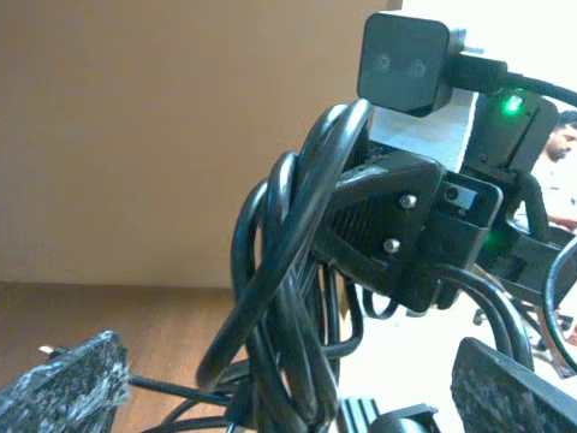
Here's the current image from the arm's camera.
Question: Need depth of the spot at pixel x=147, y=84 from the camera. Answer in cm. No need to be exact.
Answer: The depth is 77 centimeters.

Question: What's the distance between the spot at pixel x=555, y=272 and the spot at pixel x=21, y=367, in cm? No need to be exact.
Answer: Just about 74 centimeters.

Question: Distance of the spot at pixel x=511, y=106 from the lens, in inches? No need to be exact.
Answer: About 9 inches.

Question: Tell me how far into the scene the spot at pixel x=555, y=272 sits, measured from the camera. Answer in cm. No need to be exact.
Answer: 26 centimeters or so.

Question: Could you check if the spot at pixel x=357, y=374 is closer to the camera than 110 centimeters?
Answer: Yes.

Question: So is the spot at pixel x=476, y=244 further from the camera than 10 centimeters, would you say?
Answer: Yes.

